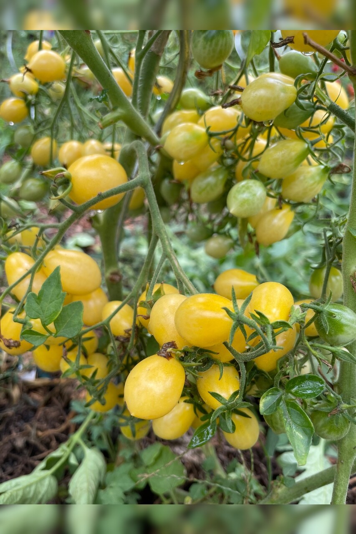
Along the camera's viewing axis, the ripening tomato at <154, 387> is 24.8cm out.
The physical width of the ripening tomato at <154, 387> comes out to 2.8cm.
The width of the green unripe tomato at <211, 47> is 2.6cm.
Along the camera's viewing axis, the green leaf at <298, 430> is 23.8cm out.
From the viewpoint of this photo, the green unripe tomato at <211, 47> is 33.4cm away.
